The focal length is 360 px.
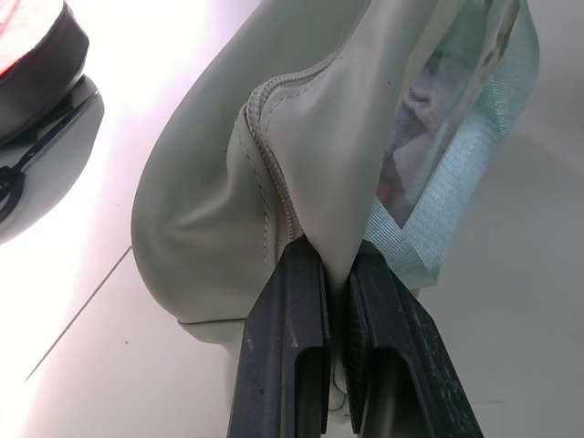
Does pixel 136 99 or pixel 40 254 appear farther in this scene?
pixel 136 99

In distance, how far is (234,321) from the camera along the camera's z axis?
131 millimetres

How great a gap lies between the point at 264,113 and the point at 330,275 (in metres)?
0.05

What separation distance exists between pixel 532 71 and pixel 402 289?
0.15 metres

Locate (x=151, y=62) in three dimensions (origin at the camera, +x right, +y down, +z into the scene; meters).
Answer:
(-0.142, -0.161, 0.362)

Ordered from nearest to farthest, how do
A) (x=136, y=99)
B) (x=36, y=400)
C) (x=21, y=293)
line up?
1. (x=36, y=400)
2. (x=21, y=293)
3. (x=136, y=99)

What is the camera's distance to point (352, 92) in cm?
8.1

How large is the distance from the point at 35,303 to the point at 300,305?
0.818 ft

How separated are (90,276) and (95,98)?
0.642 feet

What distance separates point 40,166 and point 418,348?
13.89 inches

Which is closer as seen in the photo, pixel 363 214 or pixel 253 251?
pixel 363 214

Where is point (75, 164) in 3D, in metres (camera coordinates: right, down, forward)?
(-0.185, -0.048, 0.304)

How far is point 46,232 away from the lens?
0.27 metres

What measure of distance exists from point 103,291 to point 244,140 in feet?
0.63

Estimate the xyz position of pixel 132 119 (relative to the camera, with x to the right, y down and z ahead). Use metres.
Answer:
(-0.144, -0.092, 0.323)

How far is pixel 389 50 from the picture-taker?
0.08 meters

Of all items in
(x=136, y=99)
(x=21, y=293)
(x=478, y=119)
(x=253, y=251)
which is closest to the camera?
(x=253, y=251)

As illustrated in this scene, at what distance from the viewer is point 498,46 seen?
0.16 metres

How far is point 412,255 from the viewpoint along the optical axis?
0.11 m

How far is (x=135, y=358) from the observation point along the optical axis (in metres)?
0.21

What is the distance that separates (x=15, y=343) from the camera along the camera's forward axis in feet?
0.74

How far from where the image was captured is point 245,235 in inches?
4.27
